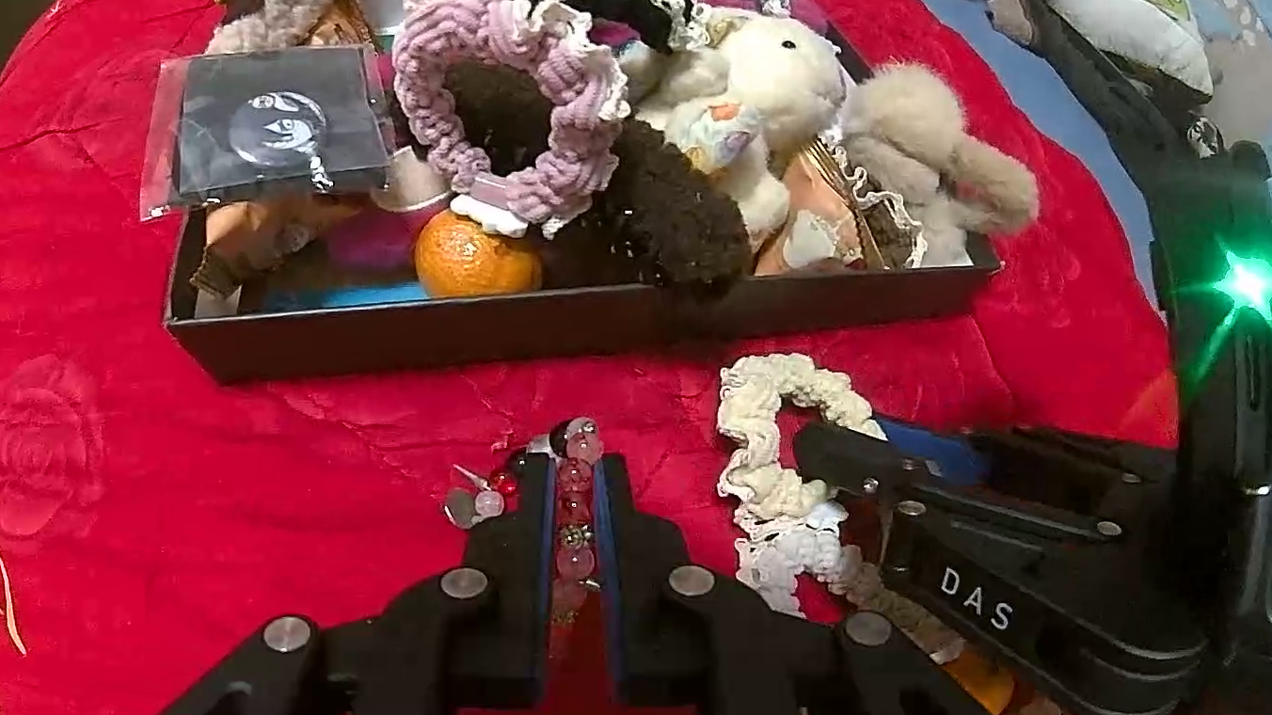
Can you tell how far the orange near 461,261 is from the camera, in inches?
Close to 6 inches.
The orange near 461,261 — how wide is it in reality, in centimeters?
My estimate is 2 centimeters.
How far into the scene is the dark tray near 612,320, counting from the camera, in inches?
Somewhere near 7 inches.
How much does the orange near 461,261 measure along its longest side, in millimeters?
It's about 35 millimeters long.
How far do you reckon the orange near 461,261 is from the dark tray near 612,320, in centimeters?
About 5 centimeters, straight-line.
